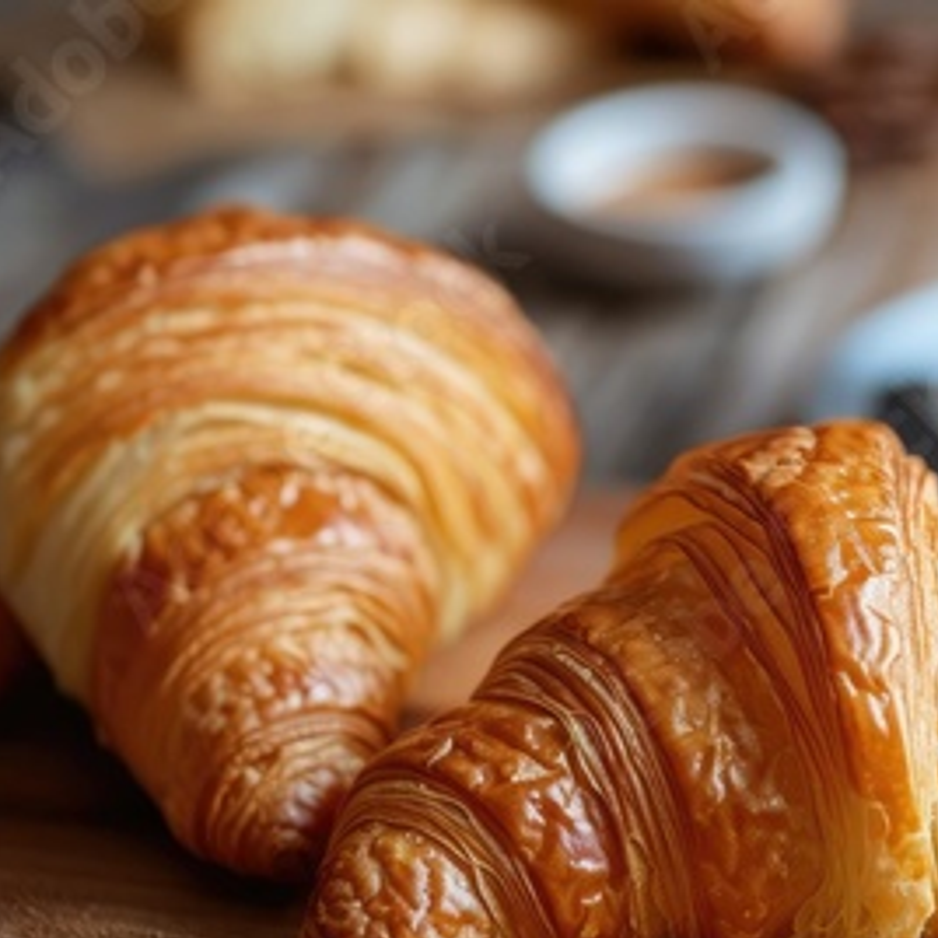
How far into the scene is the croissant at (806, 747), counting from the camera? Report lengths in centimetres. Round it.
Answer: about 48 cm
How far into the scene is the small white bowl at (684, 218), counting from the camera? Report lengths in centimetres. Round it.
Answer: about 73 cm
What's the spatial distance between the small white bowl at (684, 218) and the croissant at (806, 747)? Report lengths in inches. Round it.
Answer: about 10 in
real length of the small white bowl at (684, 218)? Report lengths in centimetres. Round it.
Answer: about 6 cm
